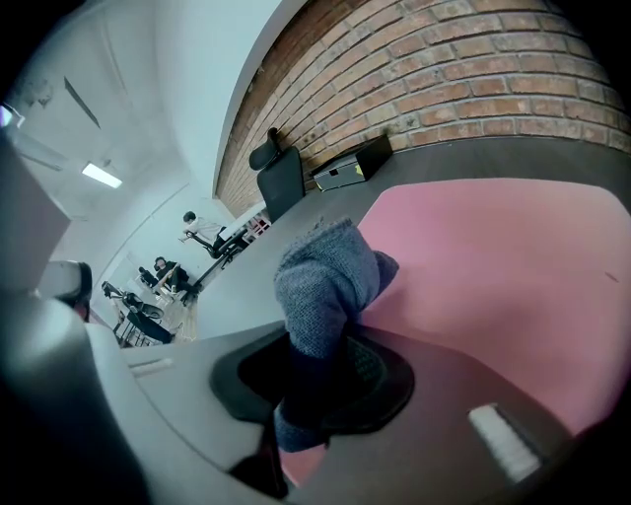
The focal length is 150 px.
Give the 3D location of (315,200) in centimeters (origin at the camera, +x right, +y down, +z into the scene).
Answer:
(0.1, -14.9, 48.4)

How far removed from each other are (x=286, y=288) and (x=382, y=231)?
0.540 ft

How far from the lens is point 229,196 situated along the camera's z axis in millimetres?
2605

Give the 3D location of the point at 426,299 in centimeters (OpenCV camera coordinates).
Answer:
(9.4, 4.6, 10.6)

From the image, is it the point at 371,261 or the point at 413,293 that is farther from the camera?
the point at 413,293

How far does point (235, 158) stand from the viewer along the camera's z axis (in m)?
1.343

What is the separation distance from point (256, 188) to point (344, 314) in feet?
5.629

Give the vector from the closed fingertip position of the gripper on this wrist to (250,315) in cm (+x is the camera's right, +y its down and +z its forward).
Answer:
(-9.5, 5.6, 10.5)

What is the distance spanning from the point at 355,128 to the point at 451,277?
0.646 m

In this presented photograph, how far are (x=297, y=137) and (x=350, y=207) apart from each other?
68.0 centimetres

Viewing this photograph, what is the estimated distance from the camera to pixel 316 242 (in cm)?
9.3

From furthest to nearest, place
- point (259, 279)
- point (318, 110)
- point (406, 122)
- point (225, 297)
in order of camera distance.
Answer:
point (318, 110) → point (406, 122) → point (225, 297) → point (259, 279)

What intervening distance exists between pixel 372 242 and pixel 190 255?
14.754ft

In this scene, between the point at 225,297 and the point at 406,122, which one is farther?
the point at 406,122

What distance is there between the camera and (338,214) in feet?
1.034

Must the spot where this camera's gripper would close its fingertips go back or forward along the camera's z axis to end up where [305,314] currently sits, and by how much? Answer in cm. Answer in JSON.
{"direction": "back", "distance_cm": 3.0}

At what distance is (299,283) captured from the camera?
0.084m

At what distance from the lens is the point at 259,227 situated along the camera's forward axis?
1300mm

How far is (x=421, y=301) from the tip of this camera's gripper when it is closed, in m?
0.097

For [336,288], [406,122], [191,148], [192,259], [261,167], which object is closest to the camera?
[336,288]

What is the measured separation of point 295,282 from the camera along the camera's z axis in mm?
85

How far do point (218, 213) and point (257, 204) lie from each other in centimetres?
243.5

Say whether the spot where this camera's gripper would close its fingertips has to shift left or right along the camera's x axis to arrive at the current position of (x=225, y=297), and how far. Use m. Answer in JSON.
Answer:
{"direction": "left", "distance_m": 0.204}

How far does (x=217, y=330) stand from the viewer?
0.225m

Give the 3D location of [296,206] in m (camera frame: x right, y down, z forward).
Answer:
(-0.074, -0.149, 0.559)

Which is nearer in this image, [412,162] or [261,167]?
[412,162]

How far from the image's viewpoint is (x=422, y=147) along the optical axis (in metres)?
0.388
